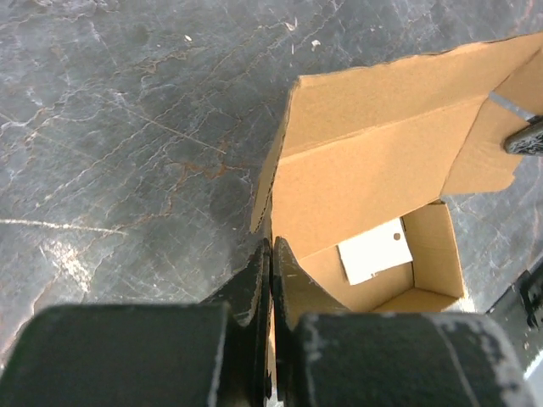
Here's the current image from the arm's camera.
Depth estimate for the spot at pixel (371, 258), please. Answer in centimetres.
30.1 centimetres from the camera.
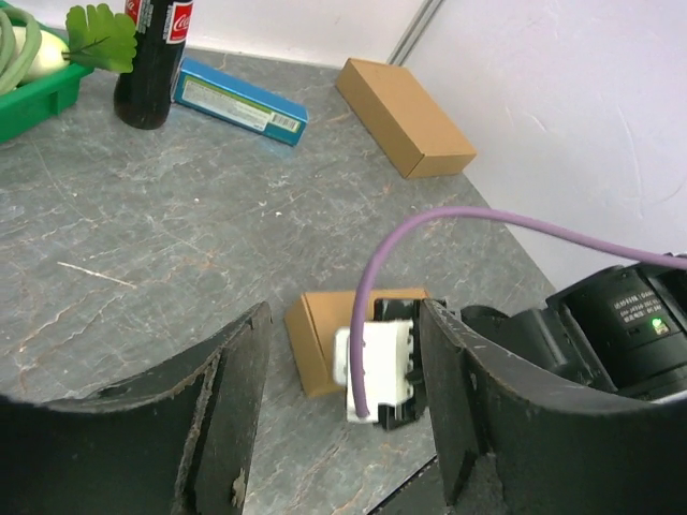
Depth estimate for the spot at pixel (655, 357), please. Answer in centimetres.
24.7 centimetres from the camera.
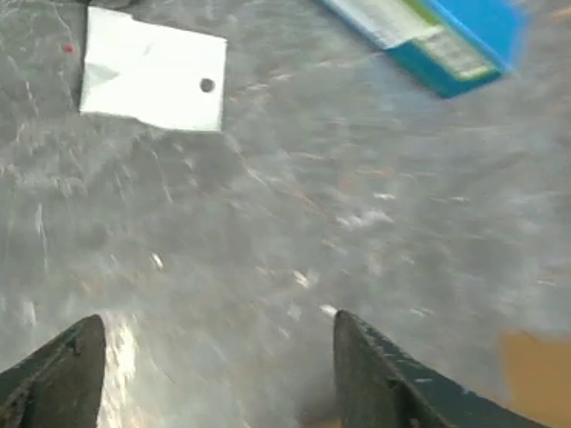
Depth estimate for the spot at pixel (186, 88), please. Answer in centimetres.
29.6 centimetres from the camera.
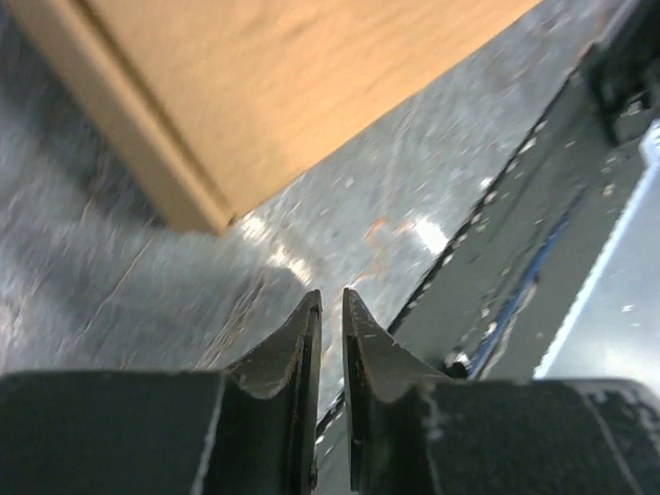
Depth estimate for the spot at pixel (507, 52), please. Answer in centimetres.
21.3 centimetres from the camera.
